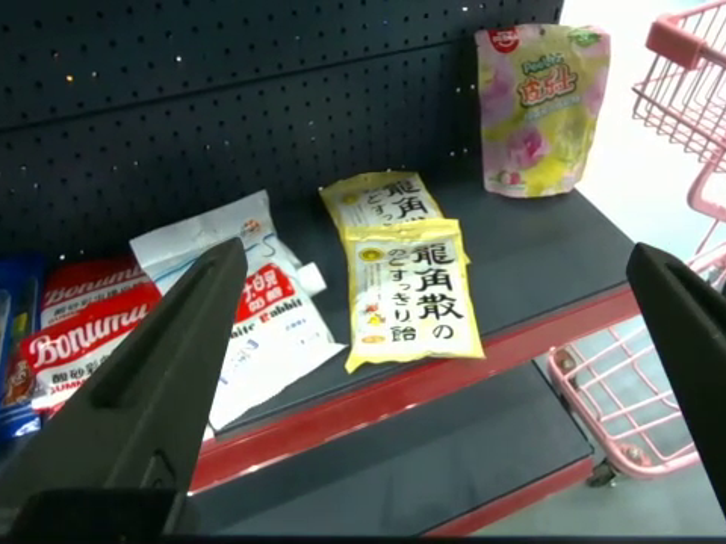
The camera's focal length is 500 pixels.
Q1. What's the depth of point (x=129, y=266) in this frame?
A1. 22.8 inches

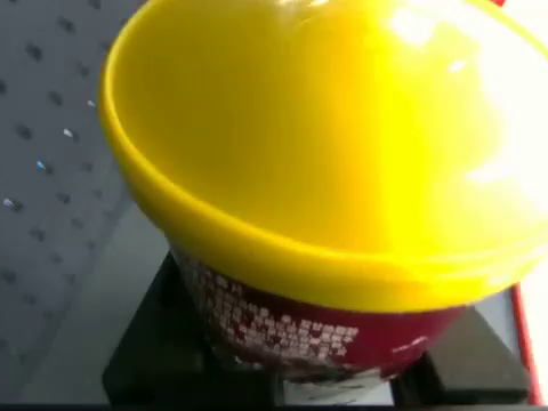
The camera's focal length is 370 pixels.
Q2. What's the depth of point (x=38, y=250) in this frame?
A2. 8.0 inches

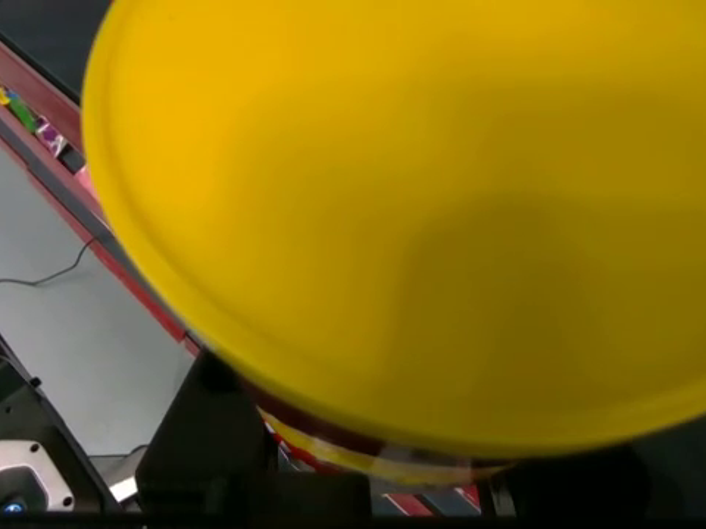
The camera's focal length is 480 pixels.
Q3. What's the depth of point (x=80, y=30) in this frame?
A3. 18.5 inches

